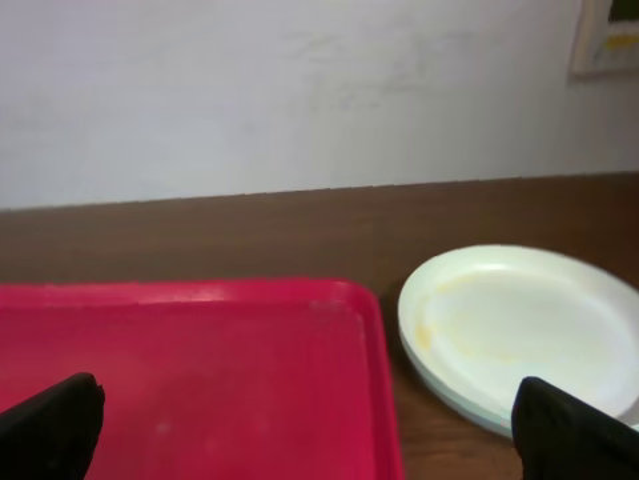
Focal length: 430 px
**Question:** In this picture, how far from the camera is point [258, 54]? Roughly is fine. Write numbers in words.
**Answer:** Twenty-one inches.

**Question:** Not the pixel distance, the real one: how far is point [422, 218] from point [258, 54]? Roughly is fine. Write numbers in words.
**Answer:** Eleven inches.

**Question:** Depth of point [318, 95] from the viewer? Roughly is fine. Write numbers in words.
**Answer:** Twenty-two inches.

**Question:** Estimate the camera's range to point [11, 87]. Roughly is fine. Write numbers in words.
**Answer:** Twenty-two inches.

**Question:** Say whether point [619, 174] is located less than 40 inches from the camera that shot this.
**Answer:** Yes.

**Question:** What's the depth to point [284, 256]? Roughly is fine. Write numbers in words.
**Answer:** Nineteen inches.

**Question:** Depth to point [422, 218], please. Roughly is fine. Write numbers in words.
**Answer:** Twenty-one inches.

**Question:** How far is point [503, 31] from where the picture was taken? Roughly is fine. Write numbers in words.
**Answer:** Twenty-one inches.

